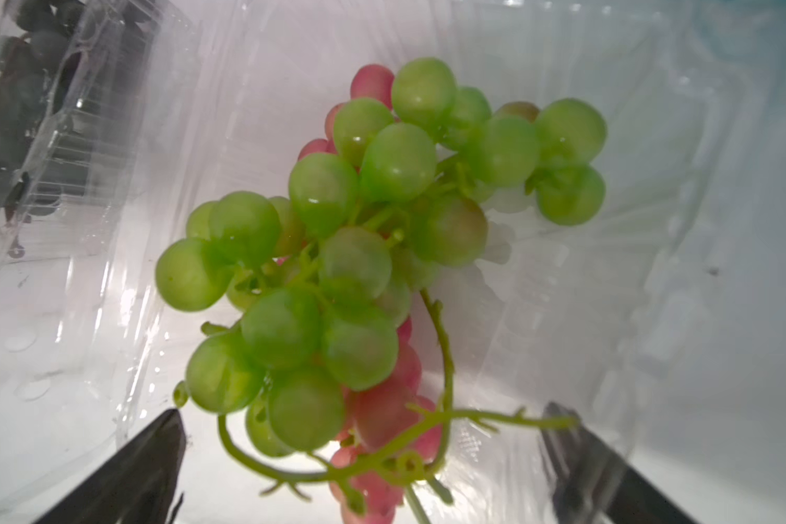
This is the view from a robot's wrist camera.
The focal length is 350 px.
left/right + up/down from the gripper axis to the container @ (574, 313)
7.6 cm right / 1.0 cm up

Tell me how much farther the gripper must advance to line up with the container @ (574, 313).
3.7 cm

